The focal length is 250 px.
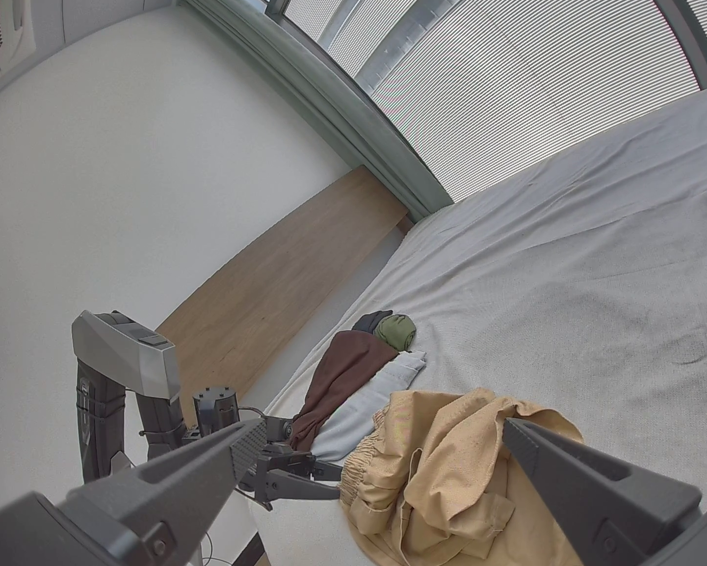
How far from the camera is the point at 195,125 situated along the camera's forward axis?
41.27 inches

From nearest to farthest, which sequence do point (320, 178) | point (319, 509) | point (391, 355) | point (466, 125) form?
1. point (319, 509)
2. point (391, 355)
3. point (466, 125)
4. point (320, 178)

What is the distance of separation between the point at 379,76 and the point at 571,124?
3.121 ft

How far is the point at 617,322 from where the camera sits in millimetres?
208

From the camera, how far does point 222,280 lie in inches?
36.92

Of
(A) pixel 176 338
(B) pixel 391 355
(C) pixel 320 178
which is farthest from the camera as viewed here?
(C) pixel 320 178

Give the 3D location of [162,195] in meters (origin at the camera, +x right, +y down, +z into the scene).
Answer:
(-0.810, -0.370, 0.920)

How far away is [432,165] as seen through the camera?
1.272 metres

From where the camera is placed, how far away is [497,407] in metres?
0.215

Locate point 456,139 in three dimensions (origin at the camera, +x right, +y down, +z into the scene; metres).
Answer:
(0.492, -0.715, 1.101)

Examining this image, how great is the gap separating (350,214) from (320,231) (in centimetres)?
19.9

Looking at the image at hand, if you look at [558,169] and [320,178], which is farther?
[320,178]

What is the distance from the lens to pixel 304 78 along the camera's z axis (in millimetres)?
1158

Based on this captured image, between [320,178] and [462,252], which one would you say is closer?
[462,252]

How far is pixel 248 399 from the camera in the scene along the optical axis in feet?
2.838

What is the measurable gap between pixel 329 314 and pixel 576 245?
0.930 metres

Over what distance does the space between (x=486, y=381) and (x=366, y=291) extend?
0.780 m

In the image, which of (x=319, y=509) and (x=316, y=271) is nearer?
(x=319, y=509)

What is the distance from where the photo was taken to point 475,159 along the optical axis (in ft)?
3.620

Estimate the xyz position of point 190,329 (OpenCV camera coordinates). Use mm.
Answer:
(-595, 161, 839)

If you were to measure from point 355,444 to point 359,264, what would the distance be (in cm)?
89.2

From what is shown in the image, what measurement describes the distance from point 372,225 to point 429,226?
0.296 m

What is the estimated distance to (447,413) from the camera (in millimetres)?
260
